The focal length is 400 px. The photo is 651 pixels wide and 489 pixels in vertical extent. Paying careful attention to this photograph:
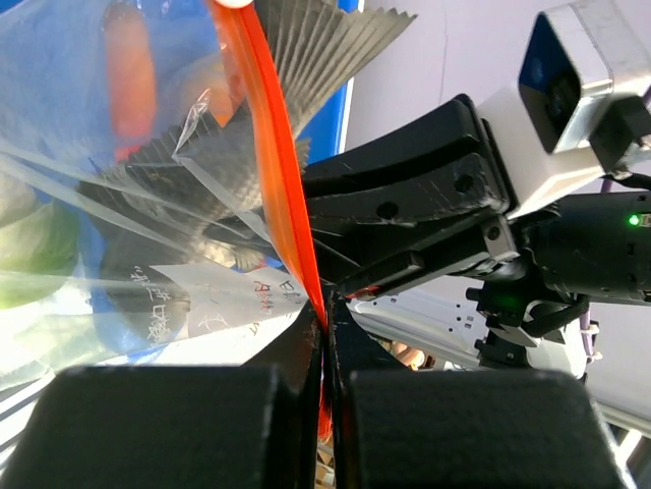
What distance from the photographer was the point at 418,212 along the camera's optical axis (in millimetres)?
171

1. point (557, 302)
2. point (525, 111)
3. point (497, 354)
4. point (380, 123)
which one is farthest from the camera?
point (380, 123)

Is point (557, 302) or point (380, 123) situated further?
point (380, 123)

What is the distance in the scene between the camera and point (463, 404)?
0.03 m

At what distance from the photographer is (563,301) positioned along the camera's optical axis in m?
0.26

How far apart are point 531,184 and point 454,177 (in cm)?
3.1

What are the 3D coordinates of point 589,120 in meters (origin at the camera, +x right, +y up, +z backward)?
(0.097, 0.044, -0.145)

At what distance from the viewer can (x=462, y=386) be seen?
0.107 feet

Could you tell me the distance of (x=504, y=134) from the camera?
0.555 ft

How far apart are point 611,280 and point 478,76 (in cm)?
62.6

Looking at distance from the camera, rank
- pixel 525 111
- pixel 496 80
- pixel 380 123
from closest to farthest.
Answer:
pixel 525 111, pixel 496 80, pixel 380 123

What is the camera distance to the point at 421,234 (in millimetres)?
185

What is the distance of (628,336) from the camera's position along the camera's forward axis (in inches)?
30.27

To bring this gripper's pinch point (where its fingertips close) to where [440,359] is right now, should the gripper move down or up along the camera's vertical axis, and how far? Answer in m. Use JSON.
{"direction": "down", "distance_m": 0.244}

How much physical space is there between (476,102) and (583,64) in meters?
0.66

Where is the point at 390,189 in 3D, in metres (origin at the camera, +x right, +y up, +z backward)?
(0.028, 0.023, -0.177)

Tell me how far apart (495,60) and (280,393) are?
2.639 feet

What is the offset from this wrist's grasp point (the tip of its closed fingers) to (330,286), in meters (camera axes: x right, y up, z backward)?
(0.004, -0.007, -0.072)

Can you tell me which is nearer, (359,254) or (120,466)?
(120,466)

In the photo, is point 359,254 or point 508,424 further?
point 359,254

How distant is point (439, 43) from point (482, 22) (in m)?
0.08

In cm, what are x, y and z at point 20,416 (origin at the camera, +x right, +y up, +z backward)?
(-24.4, -14.0, -31.5)

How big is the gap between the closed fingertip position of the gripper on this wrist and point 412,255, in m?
0.06

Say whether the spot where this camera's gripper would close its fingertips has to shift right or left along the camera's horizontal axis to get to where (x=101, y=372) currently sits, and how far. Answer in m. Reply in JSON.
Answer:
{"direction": "left", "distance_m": 0.018}

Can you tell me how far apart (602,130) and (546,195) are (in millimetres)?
30

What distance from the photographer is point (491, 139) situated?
174mm

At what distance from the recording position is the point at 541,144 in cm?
15.8
